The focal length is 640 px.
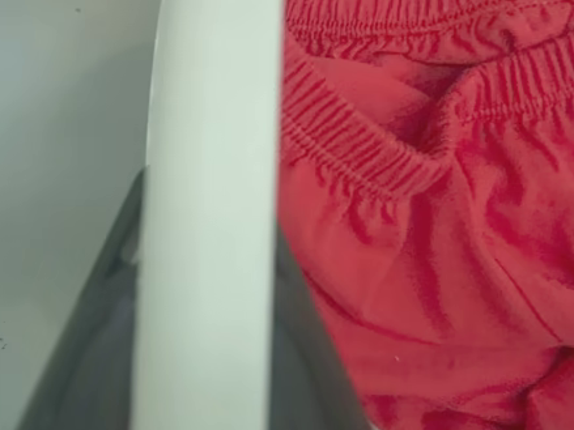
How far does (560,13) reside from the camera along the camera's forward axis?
184 millimetres

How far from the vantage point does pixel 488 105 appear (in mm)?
176

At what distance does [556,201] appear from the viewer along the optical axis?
18.1 centimetres

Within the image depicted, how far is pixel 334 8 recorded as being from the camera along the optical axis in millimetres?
179

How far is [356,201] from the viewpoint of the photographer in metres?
0.17
